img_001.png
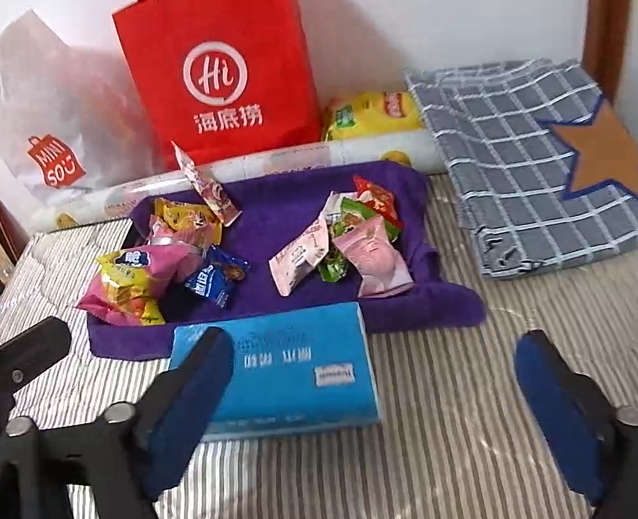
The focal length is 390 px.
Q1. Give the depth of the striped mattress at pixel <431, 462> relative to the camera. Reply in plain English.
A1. The striped mattress at pixel <431, 462> sits 25.5 cm from the camera.

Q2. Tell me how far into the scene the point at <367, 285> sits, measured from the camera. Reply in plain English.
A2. From the lens, the point at <367, 285> is about 34.1 cm away.

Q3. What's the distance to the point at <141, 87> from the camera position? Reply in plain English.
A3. Relative to the camera, the point at <141, 87> sits at a depth of 44.4 cm.

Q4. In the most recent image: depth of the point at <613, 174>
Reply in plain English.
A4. The depth of the point at <613, 174> is 35.4 cm.

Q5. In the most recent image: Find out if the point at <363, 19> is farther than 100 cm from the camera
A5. nope

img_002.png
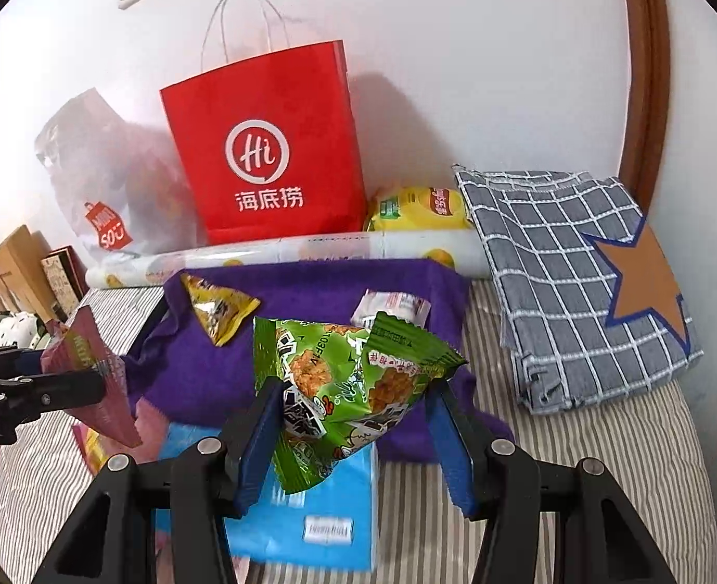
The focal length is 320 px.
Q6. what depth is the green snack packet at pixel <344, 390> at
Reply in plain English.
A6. The estimated depth of the green snack packet at pixel <344, 390> from the camera is 9.6 cm.

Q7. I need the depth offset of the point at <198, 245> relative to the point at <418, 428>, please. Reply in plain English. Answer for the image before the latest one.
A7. Relative to the camera, the point at <198, 245> is deeper than the point at <418, 428> by 12.9 cm.

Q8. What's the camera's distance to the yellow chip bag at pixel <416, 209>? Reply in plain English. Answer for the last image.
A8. Measured from the camera, the yellow chip bag at pixel <416, 209> is 41.9 cm away.

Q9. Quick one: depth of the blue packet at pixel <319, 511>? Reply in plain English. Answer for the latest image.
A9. Along the camera's viewing axis, the blue packet at pixel <319, 511> is 14.7 cm out.

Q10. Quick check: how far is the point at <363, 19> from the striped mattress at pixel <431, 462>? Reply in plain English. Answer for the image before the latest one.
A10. Taking depth into account, the point at <363, 19> and the striped mattress at pixel <431, 462> are 54.7 cm apart.

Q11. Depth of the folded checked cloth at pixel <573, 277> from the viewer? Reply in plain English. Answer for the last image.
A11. The folded checked cloth at pixel <573, 277> has a depth from the camera of 29.2 cm.

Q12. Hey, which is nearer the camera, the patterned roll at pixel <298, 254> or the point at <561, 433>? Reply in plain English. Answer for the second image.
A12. For the patterned roll at pixel <298, 254> versus the point at <561, 433>, closer to the camera is the point at <561, 433>.

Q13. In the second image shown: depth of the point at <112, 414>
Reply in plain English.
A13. The range from the camera to the point at <112, 414> is 12.9 cm.

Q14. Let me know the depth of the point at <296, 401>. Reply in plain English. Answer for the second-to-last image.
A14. In camera coordinates, the point at <296, 401> has a depth of 25.1 cm.

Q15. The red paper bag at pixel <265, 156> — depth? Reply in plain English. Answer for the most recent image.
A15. As far as I can tell, the red paper bag at pixel <265, 156> is 34.8 cm from the camera.

